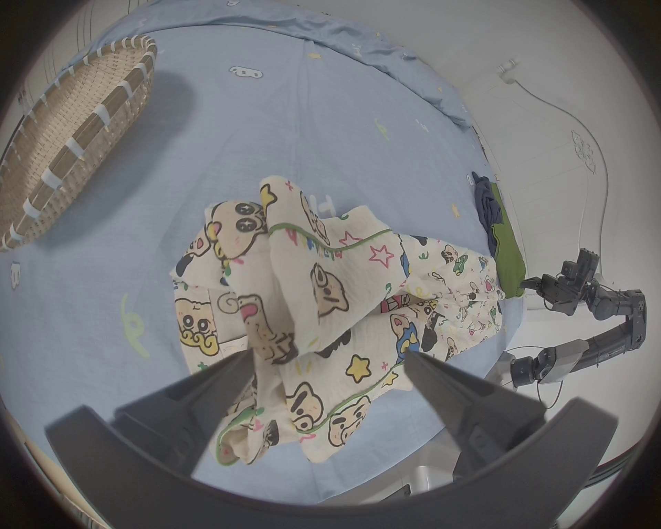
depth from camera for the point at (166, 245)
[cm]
11.3 cm
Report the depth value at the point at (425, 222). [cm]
26.5 cm
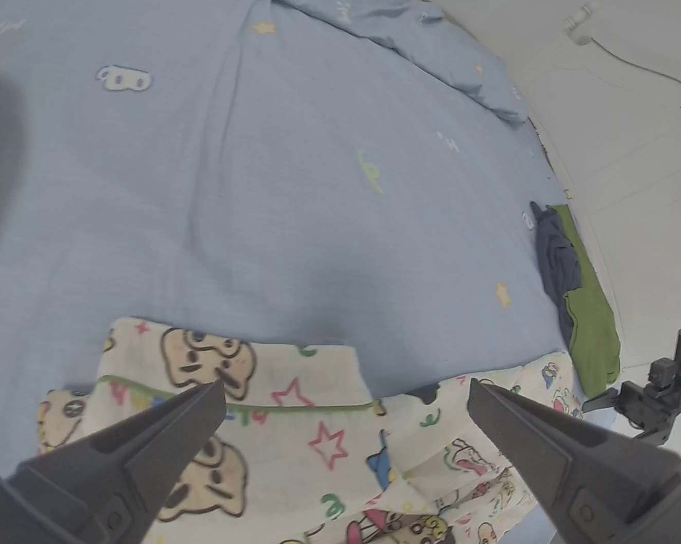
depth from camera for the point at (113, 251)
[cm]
12.6 cm
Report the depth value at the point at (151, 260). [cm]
13.6 cm
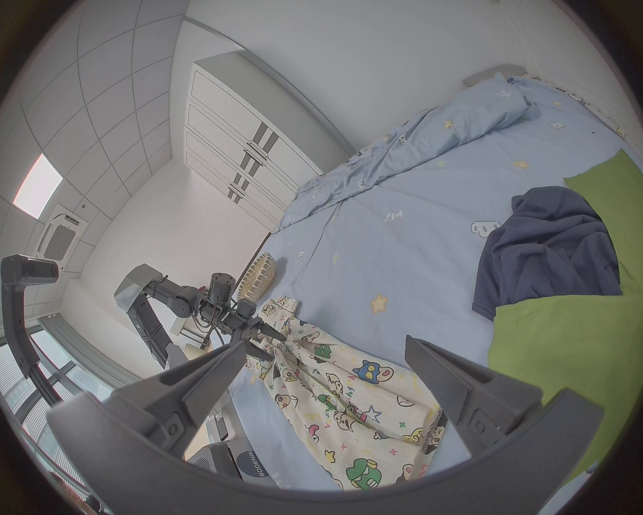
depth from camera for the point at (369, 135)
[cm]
135.8 cm
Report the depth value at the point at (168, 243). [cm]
250.1 cm
